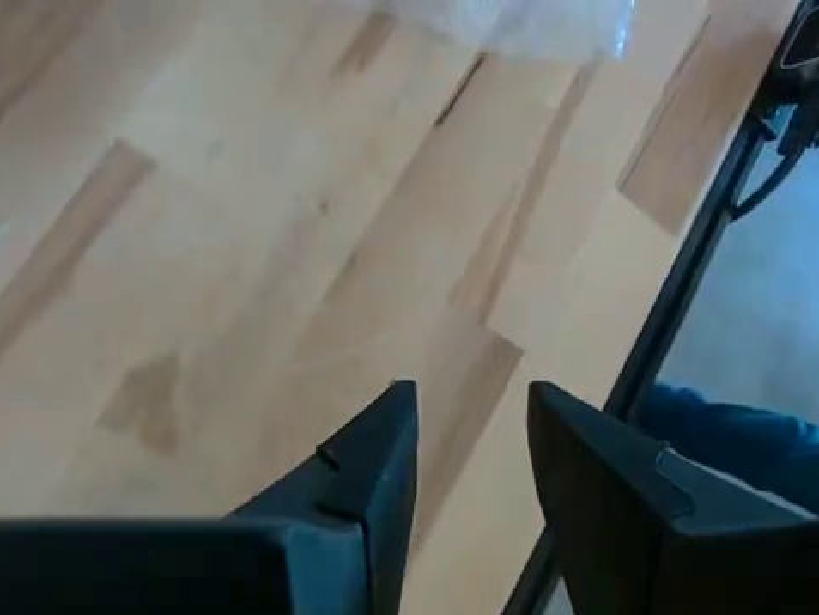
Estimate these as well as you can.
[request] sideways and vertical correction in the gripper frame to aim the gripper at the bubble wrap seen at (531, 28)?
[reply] The in-plane displacement from the gripper axis to the bubble wrap seen at (531, 28) amounts to 3 centimetres to the right and 9 centimetres up.
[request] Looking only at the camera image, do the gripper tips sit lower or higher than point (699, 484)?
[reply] In the camera image, the gripper tips appear higher than point (699, 484).
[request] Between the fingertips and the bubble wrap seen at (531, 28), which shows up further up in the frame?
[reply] In the frame, the bubble wrap seen at (531, 28) appears further up.
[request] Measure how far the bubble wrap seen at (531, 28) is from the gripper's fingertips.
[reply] The fingertips are 20 centimetres from the bubble wrap seen at (531, 28).
